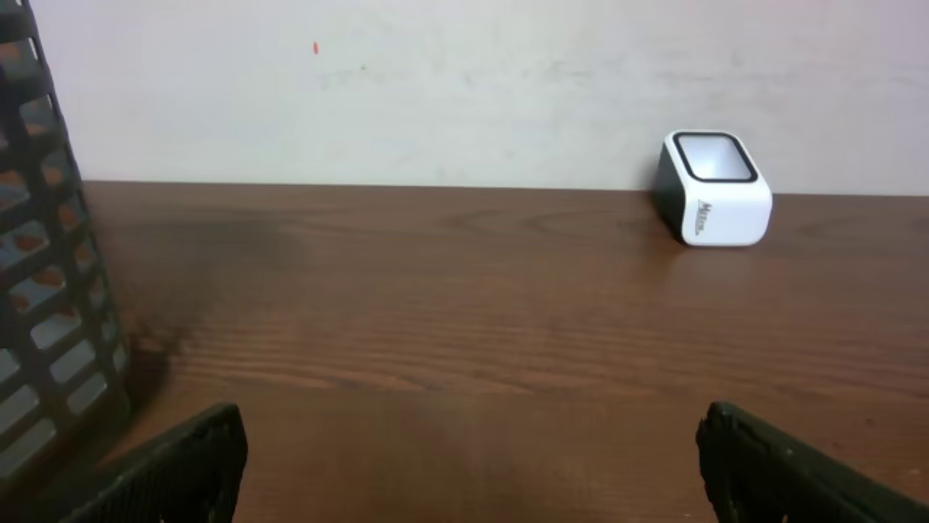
[request] fingertips to the grey slatted basket located at (63, 347) under 5 in? True or false?
[reply] false
